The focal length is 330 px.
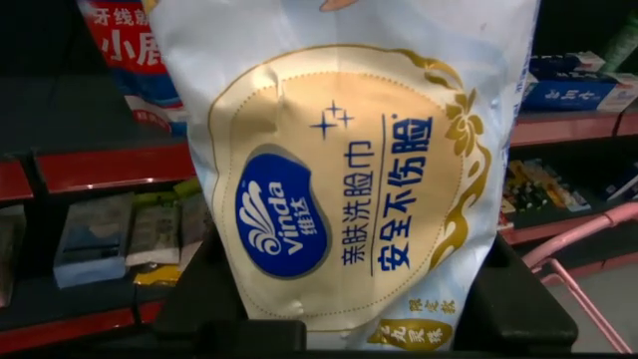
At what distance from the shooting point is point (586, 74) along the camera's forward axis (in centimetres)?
52.6

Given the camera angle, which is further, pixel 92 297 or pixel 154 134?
pixel 92 297

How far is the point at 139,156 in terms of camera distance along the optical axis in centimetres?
35.1

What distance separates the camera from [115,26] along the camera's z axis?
28.5 cm

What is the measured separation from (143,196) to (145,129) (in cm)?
43.4

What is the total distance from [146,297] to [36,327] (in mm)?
183

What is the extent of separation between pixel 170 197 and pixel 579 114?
809 mm

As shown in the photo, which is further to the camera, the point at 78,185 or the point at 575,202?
the point at 575,202

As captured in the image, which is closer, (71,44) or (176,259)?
(71,44)

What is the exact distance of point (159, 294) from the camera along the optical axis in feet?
2.145

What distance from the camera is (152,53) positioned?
305mm

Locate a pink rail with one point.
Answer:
(581, 291)

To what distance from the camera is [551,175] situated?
995mm

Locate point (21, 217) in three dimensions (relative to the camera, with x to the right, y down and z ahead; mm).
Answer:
(-605, 77, 681)

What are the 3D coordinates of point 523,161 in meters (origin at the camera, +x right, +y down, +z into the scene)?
(0.652, -0.060, 1.012)

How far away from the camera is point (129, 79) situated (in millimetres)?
322

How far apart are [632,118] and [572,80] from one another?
0.545 ft

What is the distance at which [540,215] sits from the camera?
90.0cm
